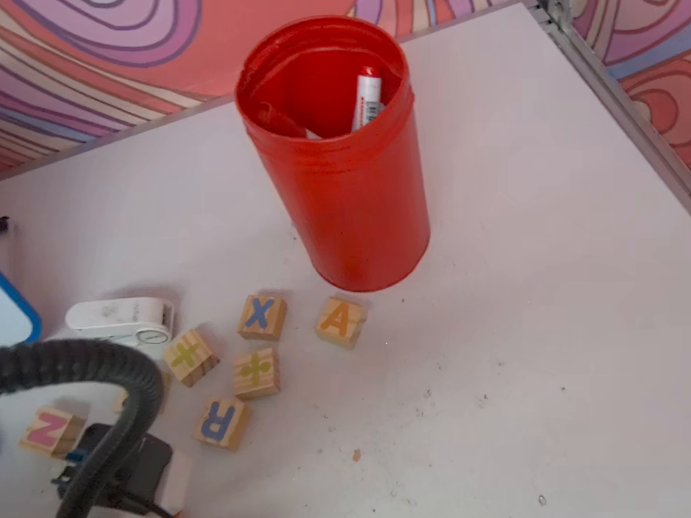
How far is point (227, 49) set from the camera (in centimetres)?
55.5

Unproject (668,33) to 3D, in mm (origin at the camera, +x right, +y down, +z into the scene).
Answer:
(302, -197, 417)

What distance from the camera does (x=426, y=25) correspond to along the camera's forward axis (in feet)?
1.906

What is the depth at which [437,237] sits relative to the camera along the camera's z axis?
412 mm

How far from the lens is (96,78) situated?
1.804 feet

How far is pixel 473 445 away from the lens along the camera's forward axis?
1.035 ft

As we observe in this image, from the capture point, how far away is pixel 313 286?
41.6 centimetres

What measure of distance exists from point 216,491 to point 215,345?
0.107 meters

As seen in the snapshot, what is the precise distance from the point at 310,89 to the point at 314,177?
0.274 ft

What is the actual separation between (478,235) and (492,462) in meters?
0.179

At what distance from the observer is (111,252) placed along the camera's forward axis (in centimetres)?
48.6

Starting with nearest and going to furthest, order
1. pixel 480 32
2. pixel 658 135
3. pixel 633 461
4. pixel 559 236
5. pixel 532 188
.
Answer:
pixel 633 461 < pixel 559 236 < pixel 532 188 < pixel 658 135 < pixel 480 32

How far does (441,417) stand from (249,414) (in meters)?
0.142

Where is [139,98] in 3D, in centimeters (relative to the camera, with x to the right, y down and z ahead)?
(-21.0, -15.6, 57.2)

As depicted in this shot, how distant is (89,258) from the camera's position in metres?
0.487

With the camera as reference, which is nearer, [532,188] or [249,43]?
[532,188]

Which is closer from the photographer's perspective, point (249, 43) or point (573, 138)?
point (573, 138)

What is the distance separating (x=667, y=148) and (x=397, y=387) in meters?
0.365

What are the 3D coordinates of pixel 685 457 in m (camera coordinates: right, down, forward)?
(0.225, 0.123, 0.275)

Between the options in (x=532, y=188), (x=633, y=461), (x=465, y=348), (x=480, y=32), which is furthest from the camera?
(x=480, y=32)

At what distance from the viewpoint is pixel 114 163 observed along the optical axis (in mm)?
550

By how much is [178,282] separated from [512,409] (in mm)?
299
